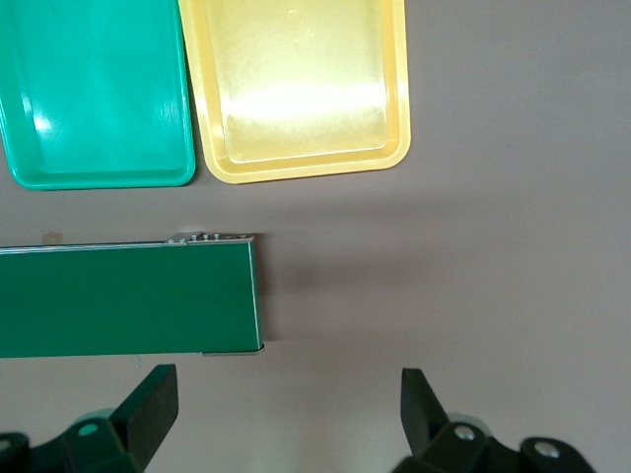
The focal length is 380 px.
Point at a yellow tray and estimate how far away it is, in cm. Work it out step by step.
Pixel: (400, 98)
Edge pixels: (194, 92), (408, 82)
Apparent size = sqrt((408 - 194)^2 + (92 - 82)^2) = 214 px
True size ≈ 26.8 cm
Depth = focal length * true size / apparent size = 380 * 26.8 / 214 = 47.6 cm
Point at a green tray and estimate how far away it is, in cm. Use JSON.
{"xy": [21, 177], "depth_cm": 51.1}
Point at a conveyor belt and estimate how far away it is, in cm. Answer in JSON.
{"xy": [118, 296], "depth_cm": 49.4}
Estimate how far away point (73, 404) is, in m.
0.62
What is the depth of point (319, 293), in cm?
55.9
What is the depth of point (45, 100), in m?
0.51
